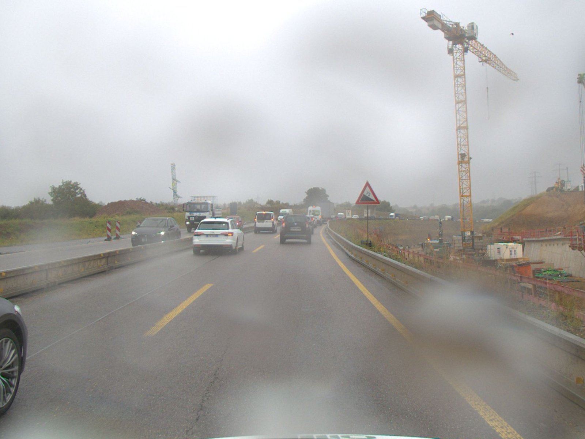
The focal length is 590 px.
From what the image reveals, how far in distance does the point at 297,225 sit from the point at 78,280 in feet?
68.8

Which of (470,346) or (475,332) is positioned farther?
(475,332)

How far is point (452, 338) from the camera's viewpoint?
7.40 metres

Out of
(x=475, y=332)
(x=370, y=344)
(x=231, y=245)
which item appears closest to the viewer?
(x=370, y=344)

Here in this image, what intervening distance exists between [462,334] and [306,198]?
770 inches

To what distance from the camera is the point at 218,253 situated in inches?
892

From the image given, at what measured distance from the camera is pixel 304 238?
3357 cm

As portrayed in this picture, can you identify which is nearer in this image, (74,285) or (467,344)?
(467,344)

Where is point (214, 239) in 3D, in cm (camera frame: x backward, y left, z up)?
(-2269, 301, -73)

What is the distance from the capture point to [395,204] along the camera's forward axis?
2678cm

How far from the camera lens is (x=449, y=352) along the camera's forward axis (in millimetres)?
6780

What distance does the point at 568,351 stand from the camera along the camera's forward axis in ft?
17.1

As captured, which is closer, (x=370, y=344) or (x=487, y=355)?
(x=487, y=355)

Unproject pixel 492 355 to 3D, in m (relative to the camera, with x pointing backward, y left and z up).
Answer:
(-6.63, -2.25, -1.46)

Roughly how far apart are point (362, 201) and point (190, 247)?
8.51 meters

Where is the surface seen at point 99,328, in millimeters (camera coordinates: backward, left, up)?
(-8109, 2640, -1425)

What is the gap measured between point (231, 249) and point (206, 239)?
3.44ft

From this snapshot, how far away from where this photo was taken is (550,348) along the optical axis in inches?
221

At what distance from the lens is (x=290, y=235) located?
32622 millimetres

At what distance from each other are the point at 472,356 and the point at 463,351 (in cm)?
24

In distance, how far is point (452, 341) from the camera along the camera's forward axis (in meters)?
7.42

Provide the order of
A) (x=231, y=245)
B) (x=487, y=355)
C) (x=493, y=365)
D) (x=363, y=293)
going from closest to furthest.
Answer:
(x=493, y=365), (x=487, y=355), (x=363, y=293), (x=231, y=245)

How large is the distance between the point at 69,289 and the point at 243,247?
35.2 ft
